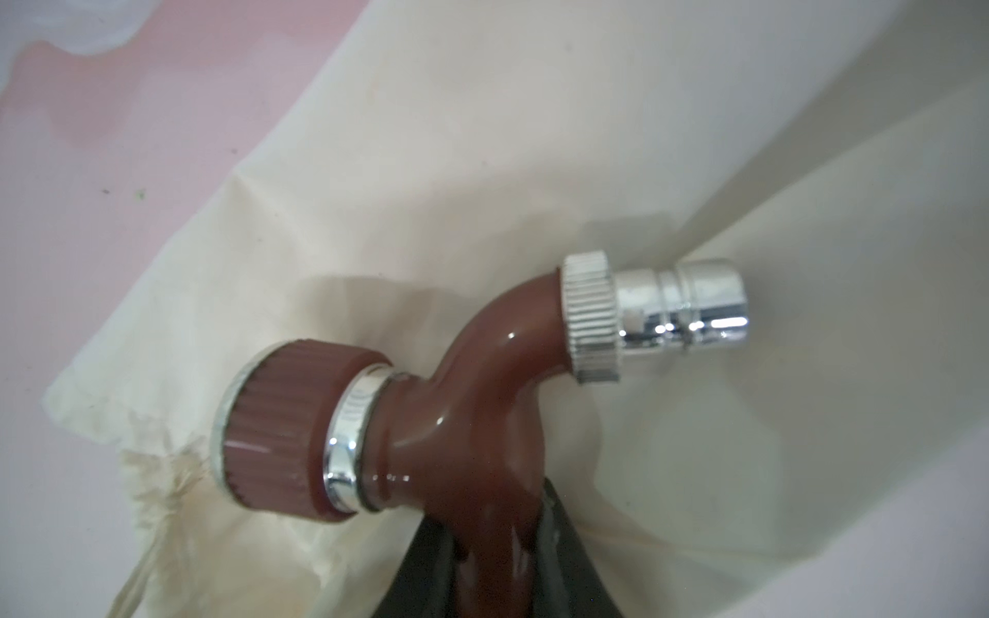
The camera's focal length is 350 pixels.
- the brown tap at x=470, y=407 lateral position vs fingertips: Left 0.005 m.
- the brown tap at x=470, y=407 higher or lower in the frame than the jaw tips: Higher.
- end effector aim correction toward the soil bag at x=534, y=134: Right 0.013 m / up 0.083 m.
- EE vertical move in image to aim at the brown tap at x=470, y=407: Up.
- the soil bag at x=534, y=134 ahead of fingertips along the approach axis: 0.052 m.
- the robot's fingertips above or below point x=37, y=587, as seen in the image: Above.
